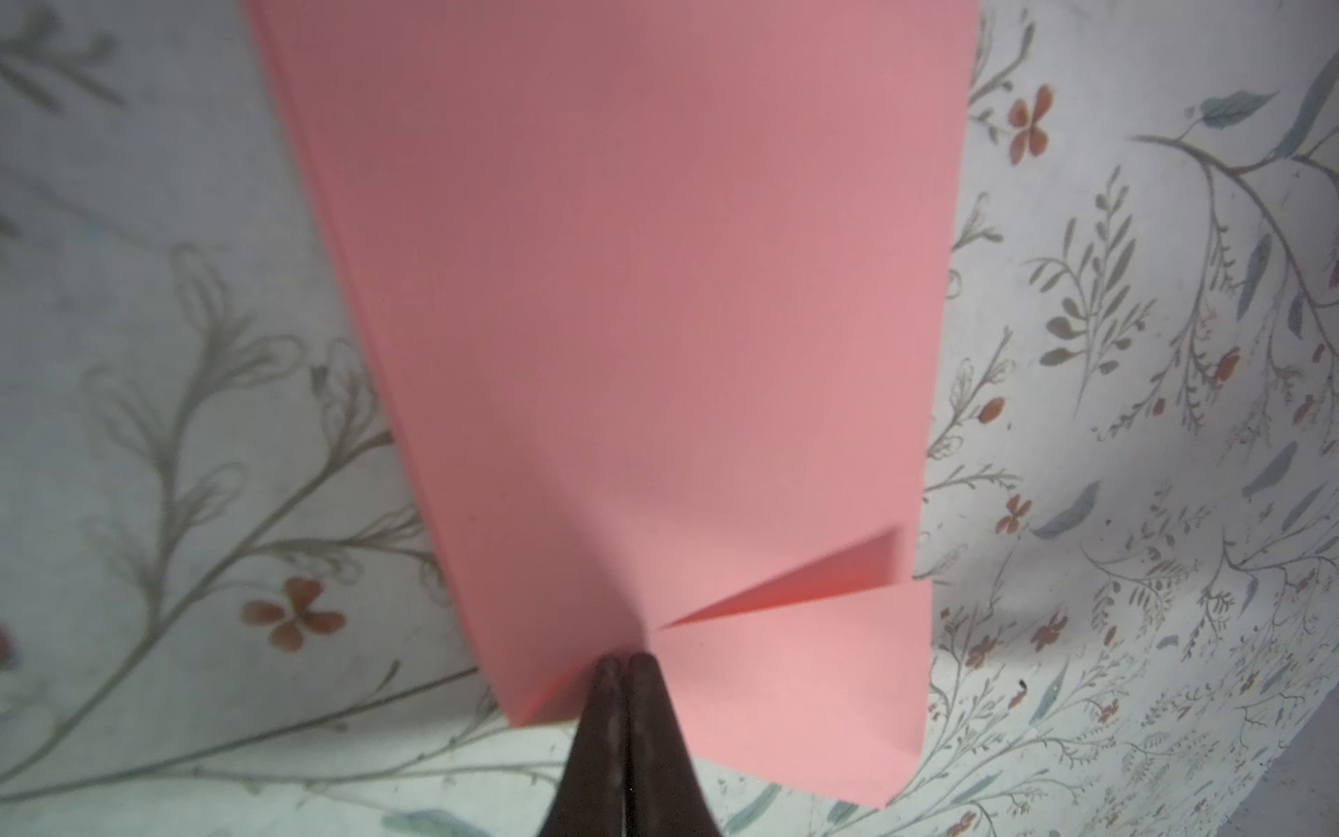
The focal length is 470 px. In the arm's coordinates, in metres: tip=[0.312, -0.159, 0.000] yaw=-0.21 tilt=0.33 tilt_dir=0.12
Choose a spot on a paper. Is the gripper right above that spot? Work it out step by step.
Paper: at (653, 416)
Spot straight below the gripper: (621, 671)
Gap right in the image ≈ 0.005 m
Gap up in the image ≈ 0.052 m
Image right, in the arm's axes = (cos(yaw), sin(yaw)) = (cos(-0.21), sin(-0.21)) = (0.978, -0.208)
Image up, in the arm's axes = (-sin(yaw), cos(yaw)) = (0.208, 0.978)
Move = gap right · image right + gap up · image up = 0.005 · (0.978, -0.208) + 0.052 · (0.208, 0.978) = (0.016, 0.050) m
Goal = tip + move = (0.312, -0.159) + (0.016, 0.050) = (0.328, -0.109) m
Distance to move = √(0.016² + 0.050²) = 0.052 m
Lined up (within 0.02 m)? 0.052 ≥ 0.02, so no
